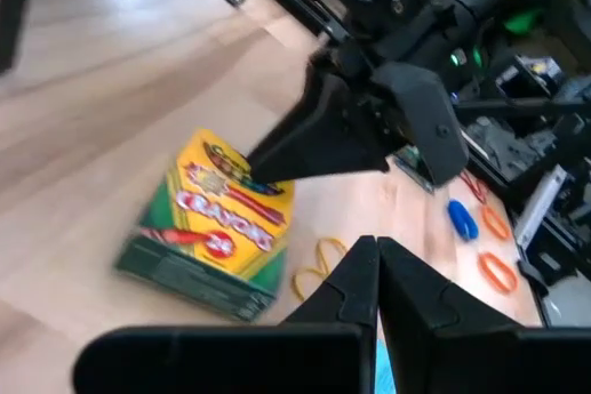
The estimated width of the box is 7.4 cm.
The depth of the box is 17.7 cm.
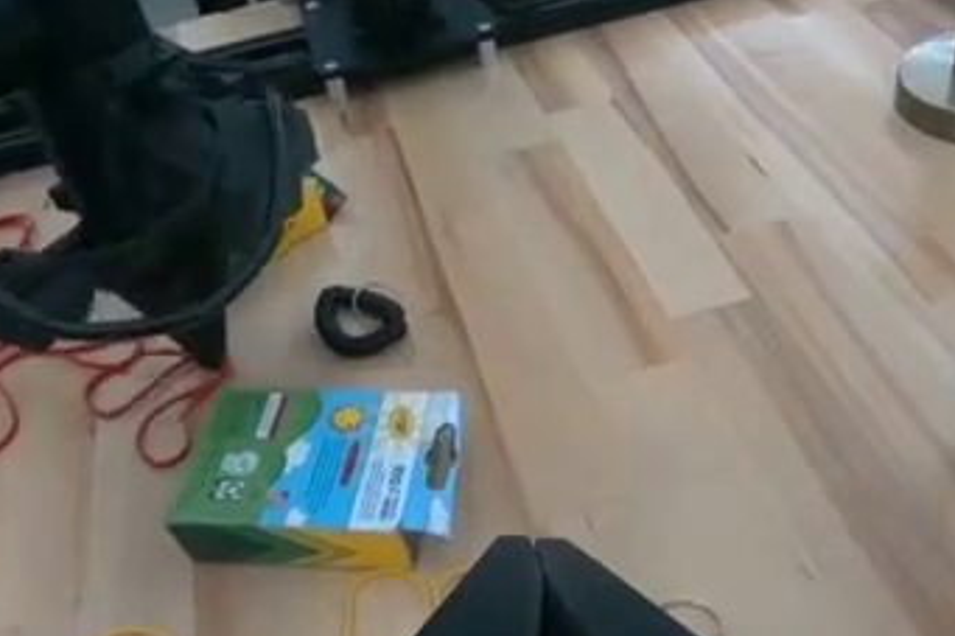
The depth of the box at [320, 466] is 36.3 cm.
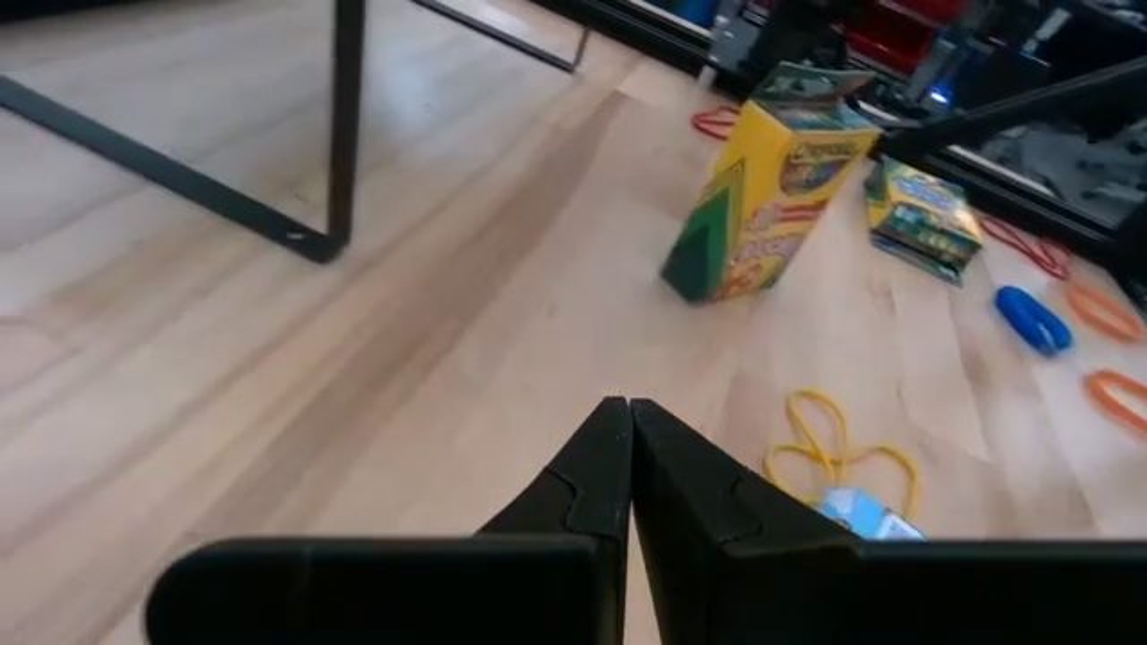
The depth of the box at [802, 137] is 23.3 cm.
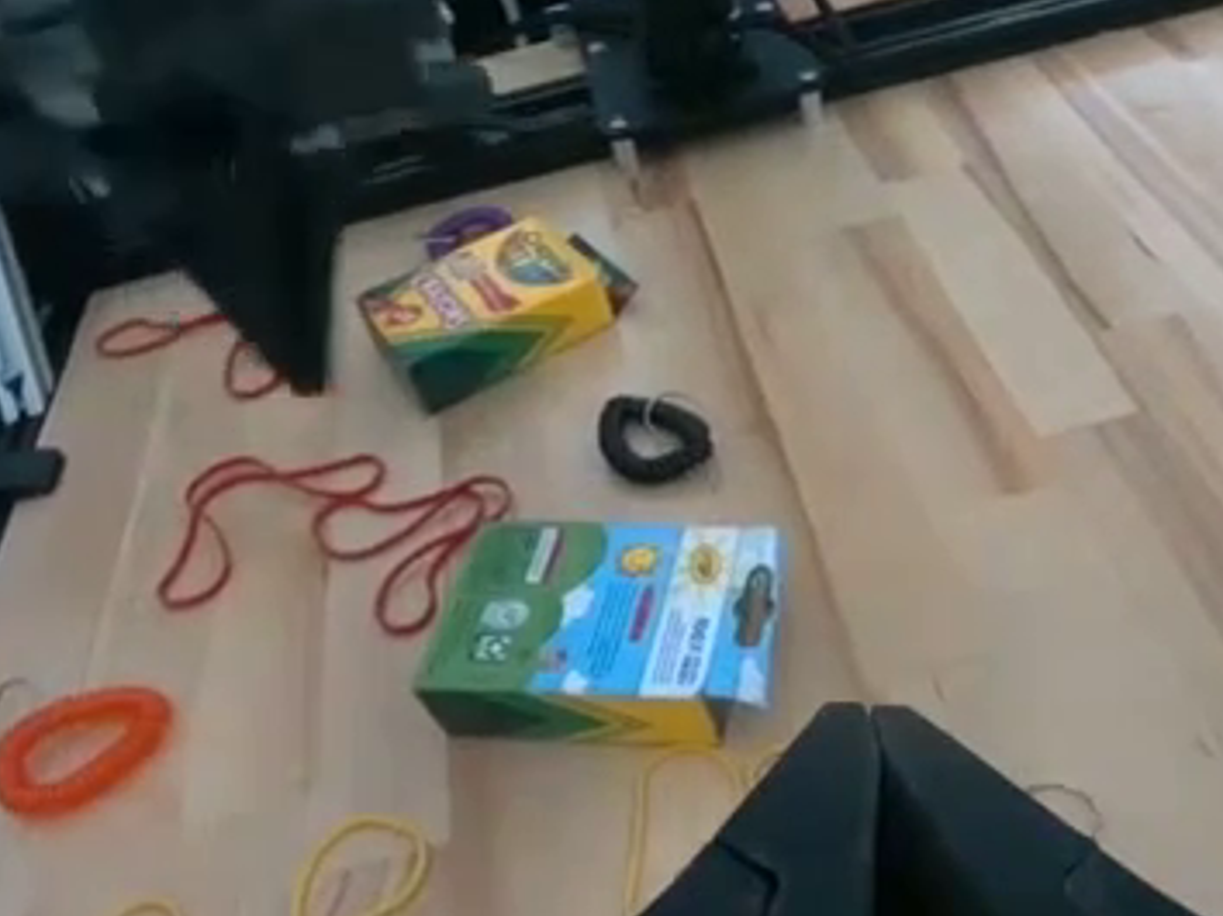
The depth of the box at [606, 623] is 36.1 cm.
